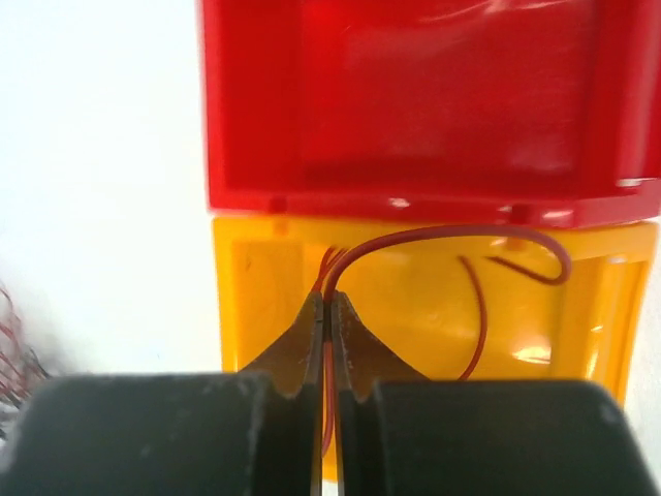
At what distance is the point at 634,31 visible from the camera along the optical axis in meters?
0.150

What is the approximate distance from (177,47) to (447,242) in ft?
0.714

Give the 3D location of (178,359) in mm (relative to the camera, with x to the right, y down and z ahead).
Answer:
(-118, 81, 307)

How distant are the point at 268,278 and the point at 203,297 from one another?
0.100m

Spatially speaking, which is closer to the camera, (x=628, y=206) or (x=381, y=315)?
(x=628, y=206)

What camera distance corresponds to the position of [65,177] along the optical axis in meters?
0.312

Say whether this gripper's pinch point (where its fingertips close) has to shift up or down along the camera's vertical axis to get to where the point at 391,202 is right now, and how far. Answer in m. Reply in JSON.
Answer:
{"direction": "up", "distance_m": 0.037}

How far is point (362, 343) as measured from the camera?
0.095 metres

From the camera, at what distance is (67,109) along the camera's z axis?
0.298 metres

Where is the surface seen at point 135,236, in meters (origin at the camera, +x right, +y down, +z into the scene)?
(-0.146, -0.013, 0.298)

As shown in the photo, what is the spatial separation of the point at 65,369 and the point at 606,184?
1.392 feet

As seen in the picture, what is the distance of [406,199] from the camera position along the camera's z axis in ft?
0.486

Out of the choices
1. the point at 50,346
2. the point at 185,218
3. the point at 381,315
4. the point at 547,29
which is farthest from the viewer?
the point at 50,346

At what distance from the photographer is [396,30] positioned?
205mm

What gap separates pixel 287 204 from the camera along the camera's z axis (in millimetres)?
163

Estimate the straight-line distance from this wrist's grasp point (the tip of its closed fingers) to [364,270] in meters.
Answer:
0.090

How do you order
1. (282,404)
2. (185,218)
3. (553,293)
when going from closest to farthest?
1. (282,404)
2. (553,293)
3. (185,218)

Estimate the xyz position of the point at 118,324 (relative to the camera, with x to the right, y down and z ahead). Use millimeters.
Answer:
(-173, 58, 323)

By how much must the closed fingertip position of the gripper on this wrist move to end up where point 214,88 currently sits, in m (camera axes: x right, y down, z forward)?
(-0.047, -0.085, 0.015)

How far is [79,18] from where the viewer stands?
27.9 cm

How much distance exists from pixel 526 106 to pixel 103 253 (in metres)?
0.306

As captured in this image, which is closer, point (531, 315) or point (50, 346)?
point (531, 315)

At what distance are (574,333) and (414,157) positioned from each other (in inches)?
4.59

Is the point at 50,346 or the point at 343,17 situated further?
the point at 50,346

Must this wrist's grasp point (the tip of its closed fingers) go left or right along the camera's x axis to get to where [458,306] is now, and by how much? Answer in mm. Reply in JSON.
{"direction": "right", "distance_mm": 71}

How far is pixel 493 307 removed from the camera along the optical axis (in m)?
0.215

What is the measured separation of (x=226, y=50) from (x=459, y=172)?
0.408 ft
